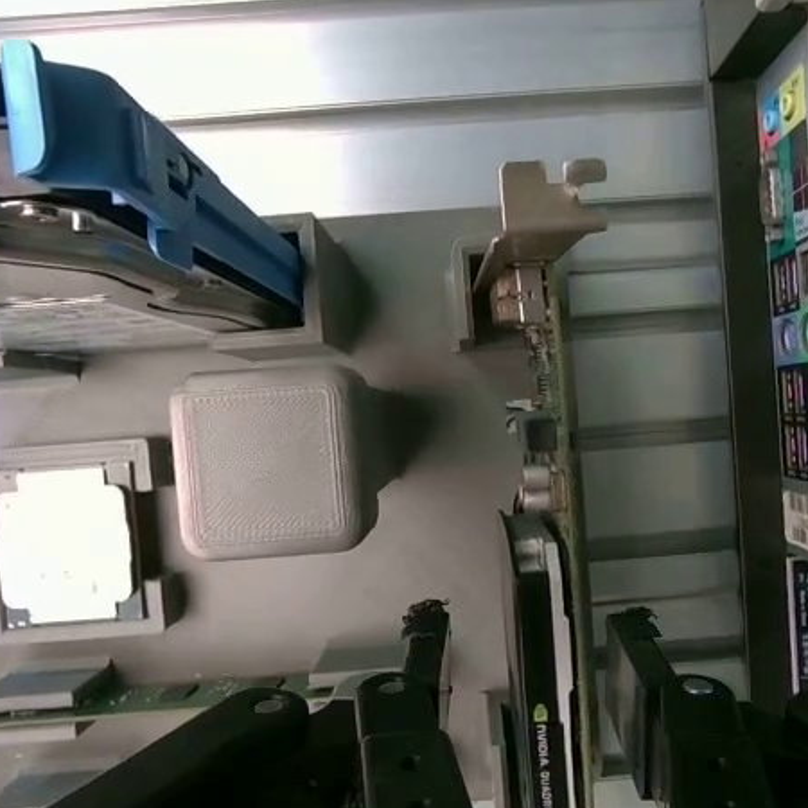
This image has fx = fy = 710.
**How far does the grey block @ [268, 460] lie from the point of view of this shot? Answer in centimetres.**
10.5 centimetres

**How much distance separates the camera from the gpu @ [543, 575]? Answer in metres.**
0.171 metres

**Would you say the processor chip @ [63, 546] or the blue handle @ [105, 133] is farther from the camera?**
The processor chip

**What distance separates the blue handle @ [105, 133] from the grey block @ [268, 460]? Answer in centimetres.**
4.9 centimetres

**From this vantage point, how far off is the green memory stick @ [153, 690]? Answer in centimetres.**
23.6 centimetres

